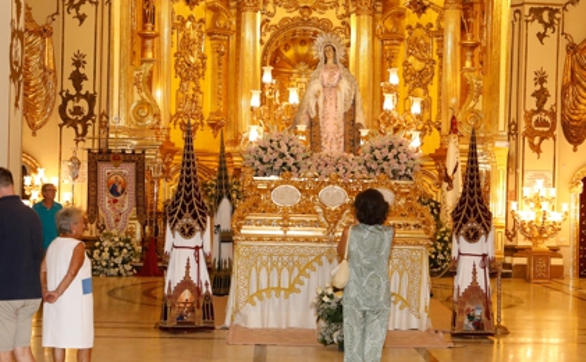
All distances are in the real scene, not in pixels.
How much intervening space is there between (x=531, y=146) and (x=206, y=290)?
1000cm

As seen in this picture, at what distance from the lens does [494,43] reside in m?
23.3

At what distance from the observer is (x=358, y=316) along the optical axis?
892cm

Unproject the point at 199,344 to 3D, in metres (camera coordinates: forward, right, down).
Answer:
(12.68, -1.04, 1.82)

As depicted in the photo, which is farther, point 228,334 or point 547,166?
point 547,166

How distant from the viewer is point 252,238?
44.5ft

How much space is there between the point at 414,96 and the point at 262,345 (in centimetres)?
1470

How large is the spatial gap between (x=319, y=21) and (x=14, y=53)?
13.9 metres

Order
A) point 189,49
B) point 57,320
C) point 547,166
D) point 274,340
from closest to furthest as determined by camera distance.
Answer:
point 57,320 < point 274,340 < point 547,166 < point 189,49

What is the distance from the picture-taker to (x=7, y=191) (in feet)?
27.3

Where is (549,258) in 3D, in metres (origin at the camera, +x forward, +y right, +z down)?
(21.44, 4.86, 1.47)

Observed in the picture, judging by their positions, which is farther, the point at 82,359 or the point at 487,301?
the point at 487,301

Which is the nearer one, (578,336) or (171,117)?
(578,336)

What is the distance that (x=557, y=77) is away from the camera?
2200cm

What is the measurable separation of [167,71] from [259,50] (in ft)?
8.41

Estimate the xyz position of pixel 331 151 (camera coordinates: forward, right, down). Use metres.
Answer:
(15.79, 0.54, -0.42)

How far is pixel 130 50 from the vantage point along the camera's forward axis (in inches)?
924

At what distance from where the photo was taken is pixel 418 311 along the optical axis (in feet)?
44.2

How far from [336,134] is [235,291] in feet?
10.7

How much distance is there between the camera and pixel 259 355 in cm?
1187

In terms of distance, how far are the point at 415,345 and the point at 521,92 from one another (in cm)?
1048

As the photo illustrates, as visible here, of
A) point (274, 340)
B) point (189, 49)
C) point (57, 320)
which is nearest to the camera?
point (57, 320)

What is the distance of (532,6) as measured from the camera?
21972mm
